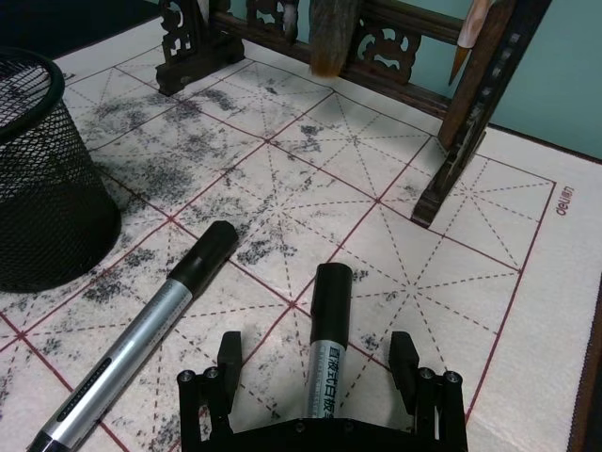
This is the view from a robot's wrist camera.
**Question:** what is distance of the spot at x=531, y=436 to the camera
Give it in m. Return JSON.
**Answer:** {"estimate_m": 0.168}

**Question:** Tell me how far into the scene the spot at x=343, y=168 sits, measured from the camera. Give it in m. Return JSON.
**Answer:** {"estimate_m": 0.283}

**Question:** Tell me the distance from the viewpoint to the spot at x=162, y=394. Give it in m. Return JSON.
**Answer:** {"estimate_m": 0.176}

**Question:** Taking depth into account, what's the distance between the spot at x=343, y=168 and the spot at x=154, y=364 (m)? Return JSON.
**Answer:** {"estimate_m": 0.184}

